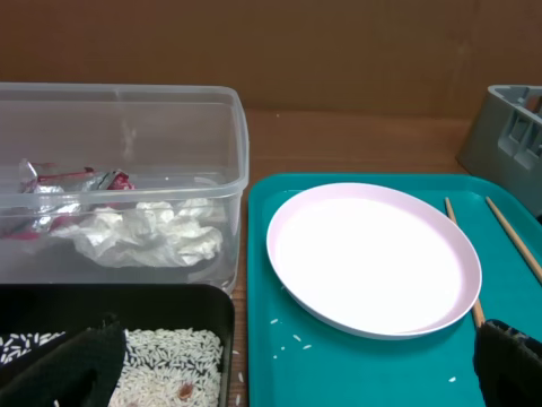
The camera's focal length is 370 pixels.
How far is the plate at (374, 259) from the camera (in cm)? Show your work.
Physical size ≈ 18.2 cm
Opposite edges: (266, 235), (479, 288)
Size in pixels = √((479 − 266)² + (288 − 235)²) = 219 px
Distance = focal length × physical size ÷ size in pixels = 370 × 18.2 ÷ 219 = 30.7 cm
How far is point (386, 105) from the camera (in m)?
0.618
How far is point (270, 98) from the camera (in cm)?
59.6
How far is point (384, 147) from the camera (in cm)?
52.6
